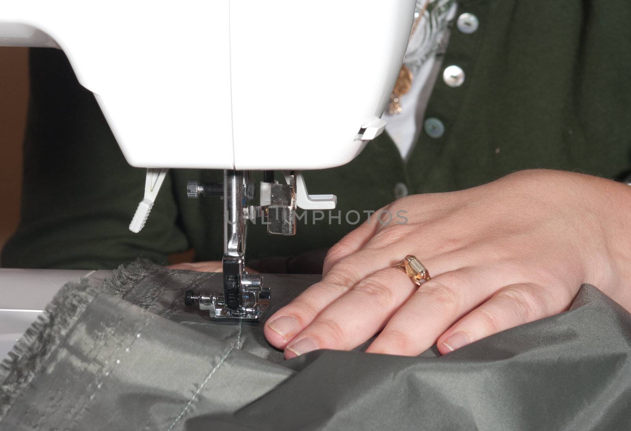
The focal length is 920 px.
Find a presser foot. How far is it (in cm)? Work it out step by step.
Position in the image: (224, 313)
Opposite edges: (185, 303), (269, 304)
Size in pixels = sqrt((269 - 185)^2 + (304 - 303)^2) = 84 px
True size: about 3.4 cm
Depth = focal length * true size / size in pixels = 920 * 3.4 / 84 = 37.2 cm
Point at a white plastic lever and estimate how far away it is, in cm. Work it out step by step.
Position in the image: (148, 197)
Opposite edges: (134, 232), (159, 168)
Size in pixels = sqrt((159 - 134)^2 + (232 - 168)^2) = 69 px
True size: about 2.7 cm
Depth = focal length * true size / size in pixels = 920 * 2.7 / 69 = 36.0 cm
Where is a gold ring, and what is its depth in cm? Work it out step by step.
Position in the image: (414, 269)
Opposite edges: (401, 260), (428, 279)
Size in pixels = sqrt((428 - 401)^2 + (279 - 260)^2) = 33 px
True size: about 1.3 cm
Depth = focal length * true size / size in pixels = 920 * 1.3 / 33 = 36.2 cm
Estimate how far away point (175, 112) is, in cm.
33.9
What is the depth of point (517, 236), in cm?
38.4
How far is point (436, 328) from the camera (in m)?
0.340
